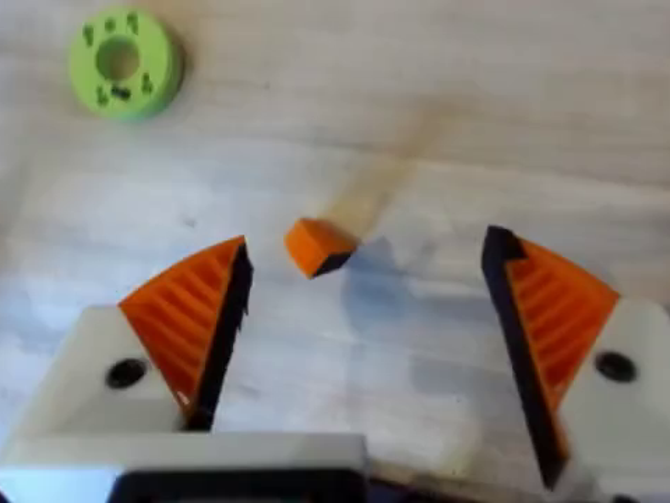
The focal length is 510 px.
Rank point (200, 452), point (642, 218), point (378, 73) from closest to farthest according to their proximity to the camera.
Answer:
point (200, 452)
point (642, 218)
point (378, 73)

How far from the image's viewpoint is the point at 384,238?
1.238 feet

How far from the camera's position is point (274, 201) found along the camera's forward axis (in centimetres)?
39.6

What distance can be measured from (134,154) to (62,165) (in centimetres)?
6.6

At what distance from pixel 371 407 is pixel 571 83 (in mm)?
275

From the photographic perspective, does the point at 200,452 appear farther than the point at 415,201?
No

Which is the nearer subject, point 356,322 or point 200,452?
point 200,452

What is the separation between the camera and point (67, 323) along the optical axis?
1.400 ft

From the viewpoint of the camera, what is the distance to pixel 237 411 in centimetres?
39.4

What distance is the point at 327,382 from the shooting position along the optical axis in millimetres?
380

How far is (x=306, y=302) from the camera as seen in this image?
1.267 ft

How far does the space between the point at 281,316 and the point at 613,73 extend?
11.76 inches

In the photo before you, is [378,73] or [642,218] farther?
[378,73]

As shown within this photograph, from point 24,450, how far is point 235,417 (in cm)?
28.7

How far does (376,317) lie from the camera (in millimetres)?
375

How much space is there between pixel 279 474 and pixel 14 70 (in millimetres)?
481

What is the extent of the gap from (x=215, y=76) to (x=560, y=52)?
0.265 m

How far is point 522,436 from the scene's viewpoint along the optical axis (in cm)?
35.1

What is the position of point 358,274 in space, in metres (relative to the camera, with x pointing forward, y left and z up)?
(0.380, -0.017, -0.017)

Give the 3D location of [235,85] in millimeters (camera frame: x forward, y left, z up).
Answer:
(410, 79, 132)

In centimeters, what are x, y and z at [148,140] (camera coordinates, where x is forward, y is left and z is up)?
(42.1, 15.1, 9.1)

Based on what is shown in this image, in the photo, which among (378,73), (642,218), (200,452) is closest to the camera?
(200,452)

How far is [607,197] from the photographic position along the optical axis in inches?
13.69
